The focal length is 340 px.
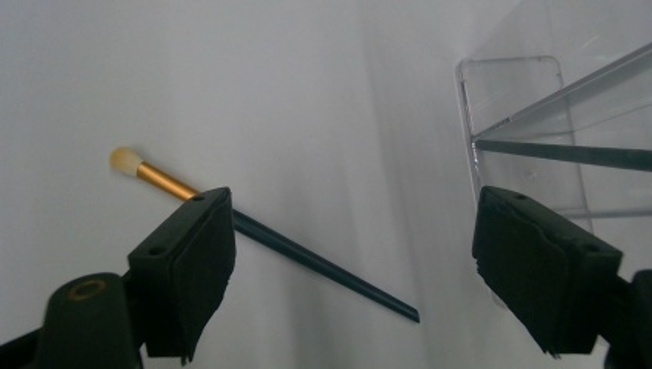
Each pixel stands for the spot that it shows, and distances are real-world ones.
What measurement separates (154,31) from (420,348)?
0.197 meters

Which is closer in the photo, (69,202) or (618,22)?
(69,202)

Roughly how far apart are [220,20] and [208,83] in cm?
3.3

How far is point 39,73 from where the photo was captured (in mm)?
154

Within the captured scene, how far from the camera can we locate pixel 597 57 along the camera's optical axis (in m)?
0.183

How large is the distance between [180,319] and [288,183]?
98 mm

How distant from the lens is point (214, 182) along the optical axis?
155 mm

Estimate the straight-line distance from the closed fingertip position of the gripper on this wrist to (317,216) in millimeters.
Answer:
48

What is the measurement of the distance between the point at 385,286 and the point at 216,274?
97 millimetres

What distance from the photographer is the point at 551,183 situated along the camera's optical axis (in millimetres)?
165

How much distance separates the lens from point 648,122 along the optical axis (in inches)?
4.89

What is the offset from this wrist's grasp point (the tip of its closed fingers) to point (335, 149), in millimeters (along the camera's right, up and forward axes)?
(-4, 23, 51)

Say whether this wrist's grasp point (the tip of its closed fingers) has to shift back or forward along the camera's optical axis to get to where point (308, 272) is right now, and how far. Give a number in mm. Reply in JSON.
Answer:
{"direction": "forward", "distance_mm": 42}

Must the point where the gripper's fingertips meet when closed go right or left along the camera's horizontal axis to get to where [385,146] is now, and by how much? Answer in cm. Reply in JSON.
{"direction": "right", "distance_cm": 2.1}

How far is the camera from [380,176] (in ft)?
0.536

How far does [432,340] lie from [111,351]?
0.475ft

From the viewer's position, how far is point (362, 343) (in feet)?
0.501

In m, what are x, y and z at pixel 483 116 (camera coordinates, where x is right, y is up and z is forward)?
(0.080, 0.034, 0.168)

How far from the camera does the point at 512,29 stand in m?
0.181

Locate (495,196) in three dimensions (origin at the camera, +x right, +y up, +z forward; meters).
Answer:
(0.044, -0.003, 0.086)

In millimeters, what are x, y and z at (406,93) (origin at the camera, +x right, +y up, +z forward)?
(41, 47, 170)

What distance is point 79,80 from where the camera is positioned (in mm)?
155

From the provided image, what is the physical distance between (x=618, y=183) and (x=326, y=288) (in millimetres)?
150

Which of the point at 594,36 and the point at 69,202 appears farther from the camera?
the point at 594,36
